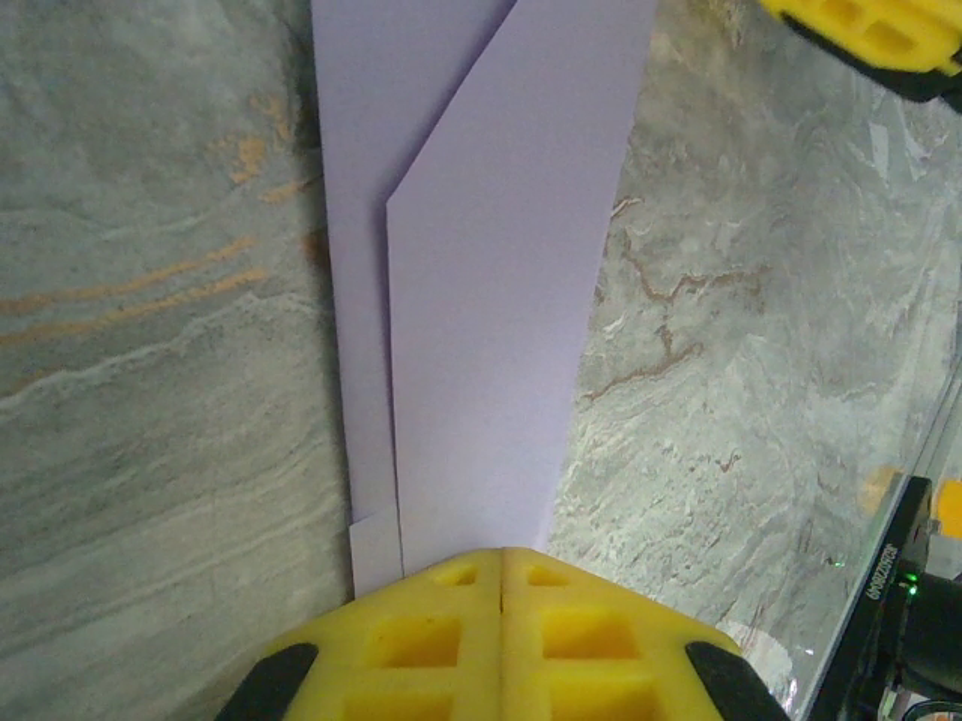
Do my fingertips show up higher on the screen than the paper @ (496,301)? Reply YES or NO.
NO.
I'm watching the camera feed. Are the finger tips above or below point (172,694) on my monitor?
In the 2D image, the finger tips are above point (172,694).
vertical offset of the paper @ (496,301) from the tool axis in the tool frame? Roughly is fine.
The paper @ (496,301) is 0.04 meters up.
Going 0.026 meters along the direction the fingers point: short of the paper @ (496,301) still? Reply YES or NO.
NO
